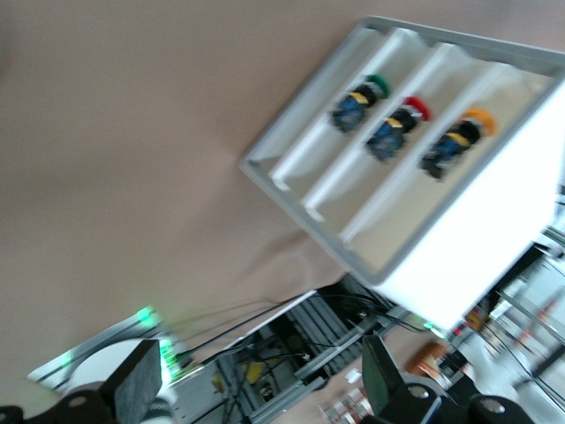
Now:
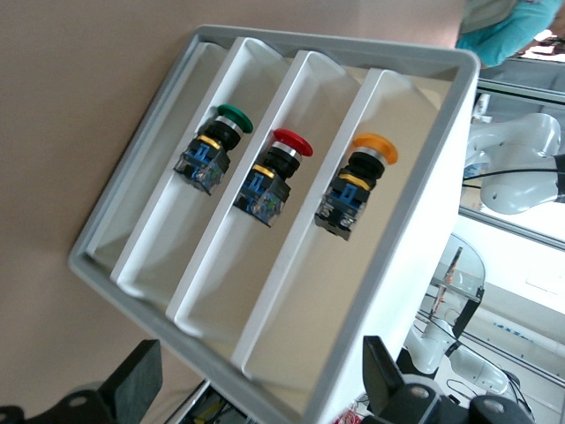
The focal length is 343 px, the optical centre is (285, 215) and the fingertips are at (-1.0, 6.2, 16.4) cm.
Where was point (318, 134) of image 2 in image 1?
[437, 107]
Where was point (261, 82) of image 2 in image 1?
[403, 63]
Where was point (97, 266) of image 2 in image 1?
[258, 168]
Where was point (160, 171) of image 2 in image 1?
[315, 112]
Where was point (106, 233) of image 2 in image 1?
[268, 149]
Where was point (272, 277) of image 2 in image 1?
[378, 192]
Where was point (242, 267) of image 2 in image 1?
[356, 190]
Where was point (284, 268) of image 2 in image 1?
[388, 187]
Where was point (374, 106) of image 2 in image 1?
[489, 91]
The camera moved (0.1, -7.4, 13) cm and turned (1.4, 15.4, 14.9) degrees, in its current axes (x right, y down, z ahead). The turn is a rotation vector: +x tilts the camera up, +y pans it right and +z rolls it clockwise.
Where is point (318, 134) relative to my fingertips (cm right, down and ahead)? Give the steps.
Match in image 1: (437, 107)
Lens distortion: small
Without the rotation = (437, 107) rotated by (-1.4, -15.4, -14.9) degrees = (308, 101)
Parallax in y = 101 - 134 = -33 px
Pixels from centre = 101 - 215 = -114 px
Depth = (focal length × move down - pixels from centre × move ahead) / parallax = (343 × (-7.4) - (-114) × 13) / (-33) = (-2538.2 - (-1482)) / (-33) = -1056.2 / (-33) = 32.0 cm
Right of the camera = (x - centre x) × depth / focal length = (318 - 285) × 32.0 / 343 = 3.1 cm
Down from the camera = (y - centre y) × depth / focal length = (134 - 215) × 32.0 / 343 = -7.6 cm
From the fingertips = (right, down, depth) - fingertips = (3.1, -7.6, 32.0) - (-1.0, 6.2, 16.4) = (4.1, -13.8, 15.6) cm
Would the fingertips close on that exact spot? no
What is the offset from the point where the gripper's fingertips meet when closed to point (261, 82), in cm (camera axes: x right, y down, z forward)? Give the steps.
Match in image 1: (403, 63)
Lens distortion: small, but the shift is too small to rely on once the turn is undone
Depth by eye ≈ 34.6 cm
Right of the camera = (x - centre x) × depth / focal length = (261 - 285) × 34.6 / 343 = -2.4 cm
Down from the camera = (y - centre y) × depth / focal length = (82 - 215) × 34.6 / 343 = -13.4 cm
From the fingertips = (right, down, depth) - fingertips = (-2.4, -13.4, 34.6) - (-1.0, 6.2, 16.4) = (-1.4, -19.6, 18.2) cm
Would the fingertips close on that exact spot? no
